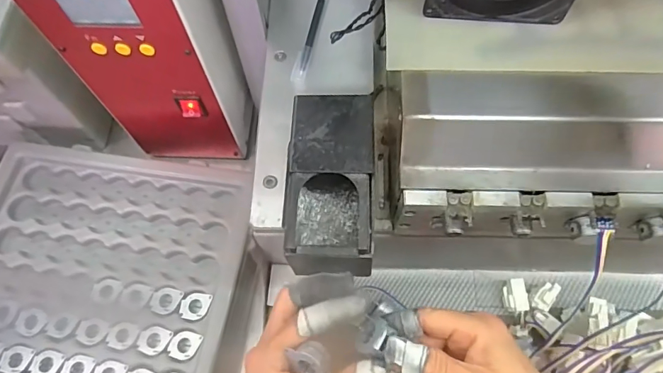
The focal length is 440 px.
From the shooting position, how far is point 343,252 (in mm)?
262

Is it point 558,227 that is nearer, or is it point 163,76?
point 558,227

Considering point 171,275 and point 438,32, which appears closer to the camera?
point 438,32

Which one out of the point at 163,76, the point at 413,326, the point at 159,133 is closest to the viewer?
the point at 413,326

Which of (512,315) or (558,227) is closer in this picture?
(558,227)

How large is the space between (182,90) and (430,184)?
258 millimetres

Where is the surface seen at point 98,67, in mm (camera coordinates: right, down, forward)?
(-201, -103, 379)

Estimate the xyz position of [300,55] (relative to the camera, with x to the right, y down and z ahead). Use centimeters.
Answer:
(-2.7, -11.6, 39.0)

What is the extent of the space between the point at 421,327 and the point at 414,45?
17.9cm

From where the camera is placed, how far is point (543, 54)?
287mm

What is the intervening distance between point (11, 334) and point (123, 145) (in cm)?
26.1

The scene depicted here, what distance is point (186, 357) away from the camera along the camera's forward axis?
0.400 metres

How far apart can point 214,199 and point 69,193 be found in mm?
161

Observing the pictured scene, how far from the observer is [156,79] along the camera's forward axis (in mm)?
393

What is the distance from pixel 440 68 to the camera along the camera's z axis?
0.914ft

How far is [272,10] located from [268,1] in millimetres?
15

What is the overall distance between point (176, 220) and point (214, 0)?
8.85 inches

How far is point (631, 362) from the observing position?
0.349m

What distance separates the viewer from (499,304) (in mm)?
416

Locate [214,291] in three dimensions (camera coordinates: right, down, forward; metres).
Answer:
(-0.114, 0.102, 0.426)

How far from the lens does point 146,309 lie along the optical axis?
41.9 cm

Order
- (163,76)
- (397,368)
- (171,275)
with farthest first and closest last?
(171,275) > (163,76) > (397,368)

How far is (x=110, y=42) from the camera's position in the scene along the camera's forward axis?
35.3 centimetres
